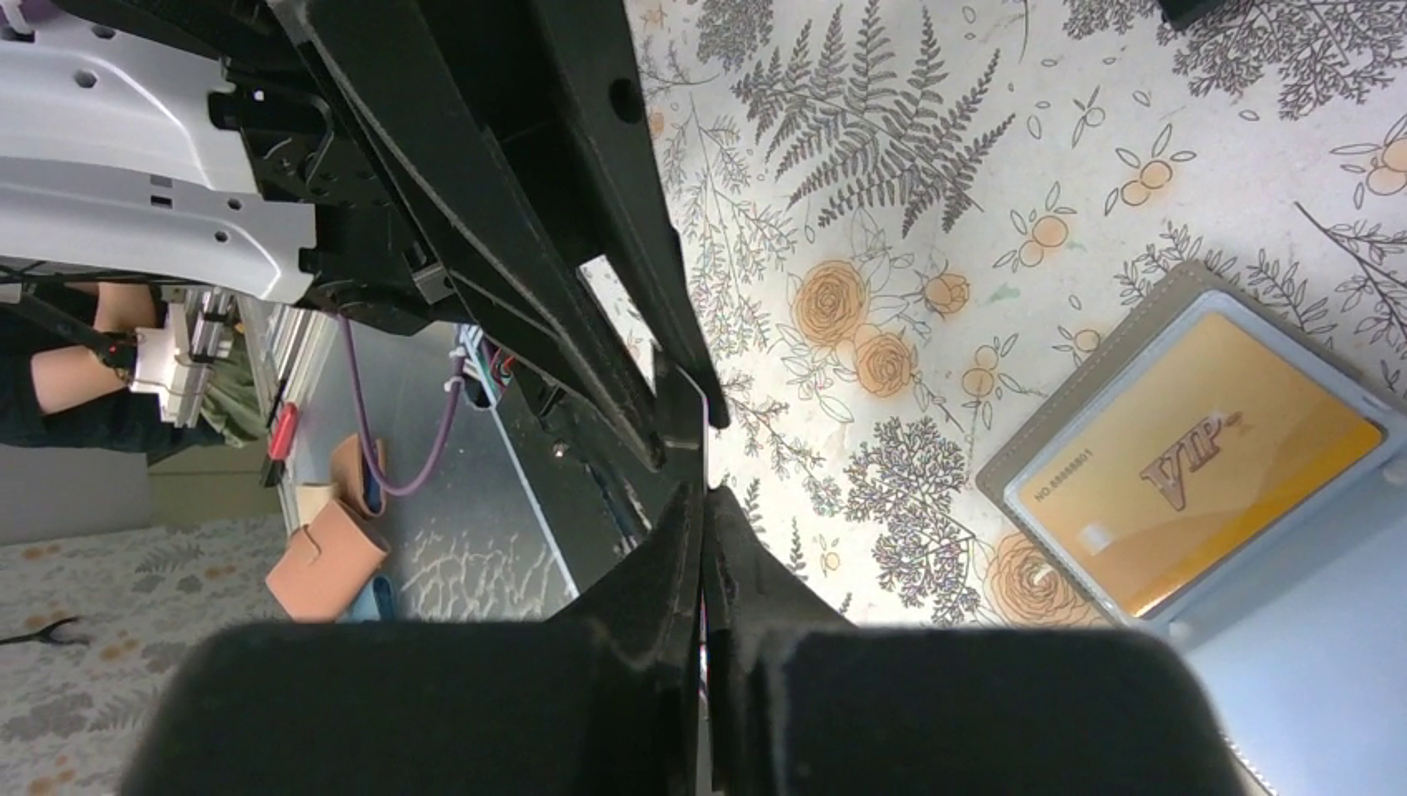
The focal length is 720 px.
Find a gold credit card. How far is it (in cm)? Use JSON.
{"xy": [1218, 440], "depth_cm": 21.3}
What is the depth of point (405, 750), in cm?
3.0
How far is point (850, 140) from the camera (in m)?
0.325
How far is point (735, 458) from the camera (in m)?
0.365
